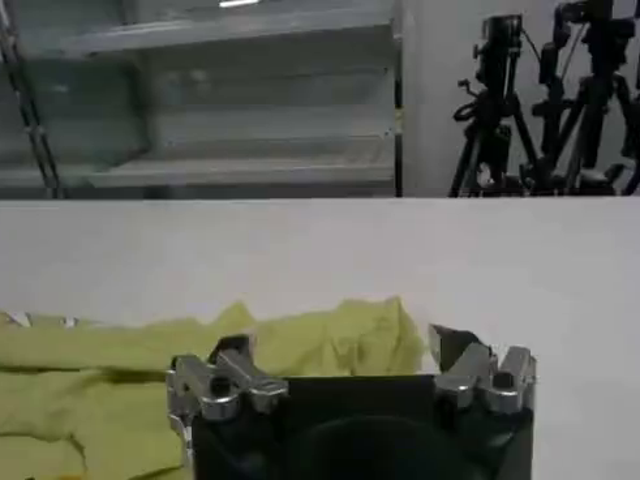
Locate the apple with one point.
not in frame

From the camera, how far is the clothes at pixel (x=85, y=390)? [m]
0.308

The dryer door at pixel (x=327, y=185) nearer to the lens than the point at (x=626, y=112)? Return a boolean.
not in frame

